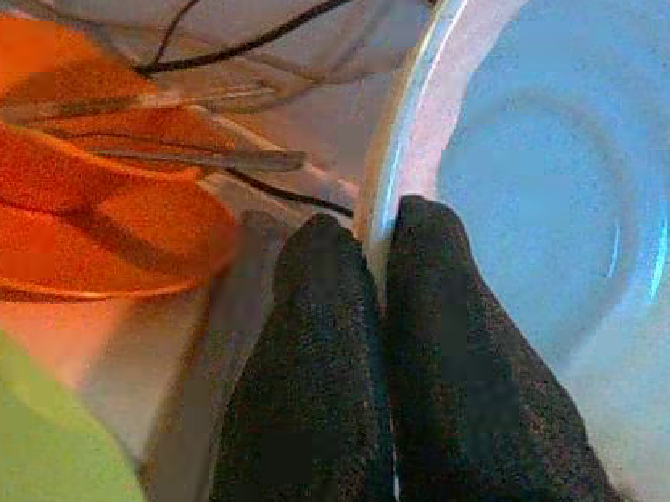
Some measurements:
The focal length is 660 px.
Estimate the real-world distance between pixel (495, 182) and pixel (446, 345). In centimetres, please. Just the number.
9.2
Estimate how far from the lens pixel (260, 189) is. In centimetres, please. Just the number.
52.5
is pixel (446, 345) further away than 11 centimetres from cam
No
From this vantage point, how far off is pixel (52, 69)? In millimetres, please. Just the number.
389
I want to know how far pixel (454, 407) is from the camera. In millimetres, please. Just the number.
64
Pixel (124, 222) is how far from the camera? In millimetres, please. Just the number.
360
